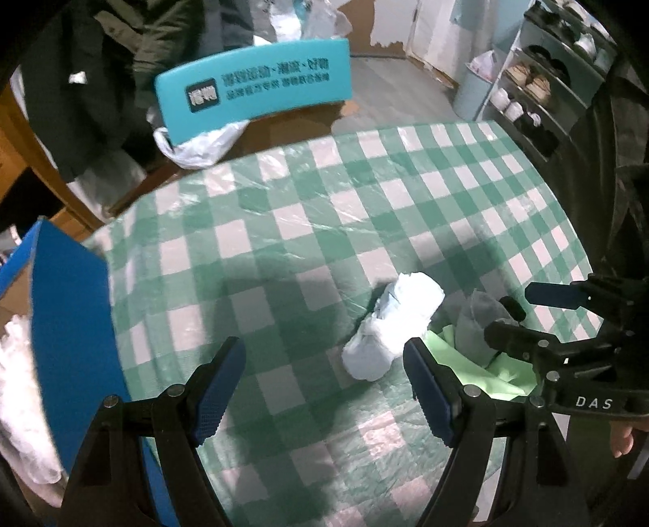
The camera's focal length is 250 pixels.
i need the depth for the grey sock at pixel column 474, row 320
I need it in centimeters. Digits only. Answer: 17.3
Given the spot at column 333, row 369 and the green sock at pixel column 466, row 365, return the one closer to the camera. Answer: green sock at pixel column 466, row 365
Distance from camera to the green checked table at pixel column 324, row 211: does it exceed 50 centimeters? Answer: No.
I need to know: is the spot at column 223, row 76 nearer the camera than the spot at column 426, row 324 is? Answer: No.
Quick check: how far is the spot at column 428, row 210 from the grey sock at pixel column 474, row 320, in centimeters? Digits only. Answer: 13.5
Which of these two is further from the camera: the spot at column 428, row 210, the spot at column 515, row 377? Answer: spot at column 428, row 210
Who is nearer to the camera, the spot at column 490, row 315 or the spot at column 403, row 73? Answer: spot at column 490, row 315
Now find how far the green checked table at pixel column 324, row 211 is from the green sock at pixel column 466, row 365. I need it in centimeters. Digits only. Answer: 18.8
